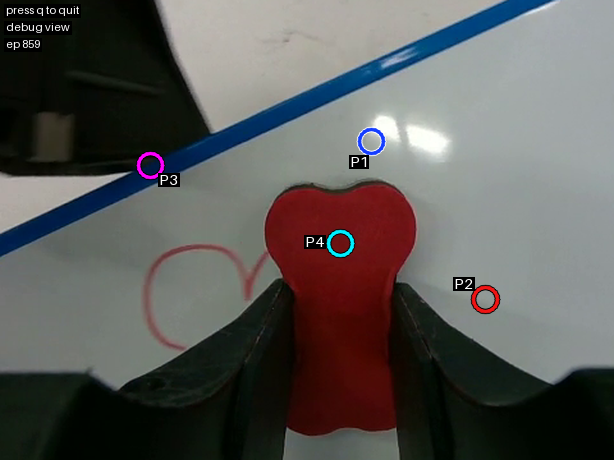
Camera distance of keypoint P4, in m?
approximately 0.127 m

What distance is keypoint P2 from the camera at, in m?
approximately 0.149 m

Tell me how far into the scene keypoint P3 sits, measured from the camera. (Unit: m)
approximately 0.143 m

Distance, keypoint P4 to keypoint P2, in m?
approximately 0.053 m

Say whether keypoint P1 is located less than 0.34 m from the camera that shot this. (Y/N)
Y

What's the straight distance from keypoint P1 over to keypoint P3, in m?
approximately 0.062 m

